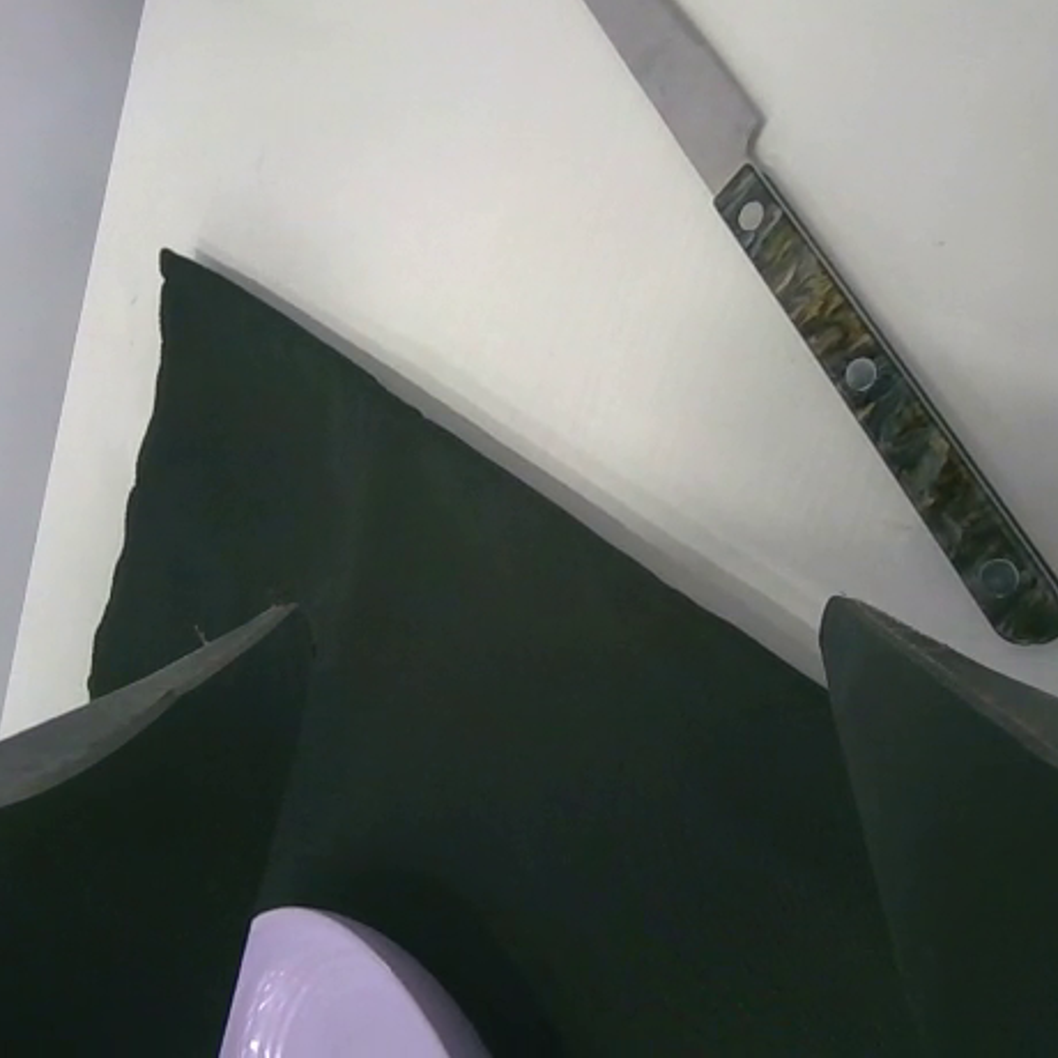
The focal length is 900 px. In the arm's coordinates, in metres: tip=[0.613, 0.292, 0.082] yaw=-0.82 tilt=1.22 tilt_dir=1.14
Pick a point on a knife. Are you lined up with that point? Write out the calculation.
Knife: pixel (695, 93)
Where the gripper would land, going straight down: (760, 633)
Gap right in the picture ≈ -0.010 m
Gap up in the picture ≈ 0.130 m
Picture right, in the arm's axes = (cos(yaw), sin(yaw)) = (cos(-0.82), sin(-0.82)) = (0.682, -0.731)
Picture up, in the arm's axes = (-sin(yaw), cos(yaw)) = (0.731, 0.682)
Move = gap right * picture right + gap up * picture up = -0.010 * (0.682, -0.731) + 0.130 * (0.731, 0.682) = (0.088, 0.096) m
Target = tip + move = (0.613, 0.292) + (0.088, 0.096) = (0.701, 0.388) m
Distance to move = sqrt(0.088^2 + 0.096^2) = 0.130 m
Lined up (within 0.02 m)? 0.130 >= 0.02, so no
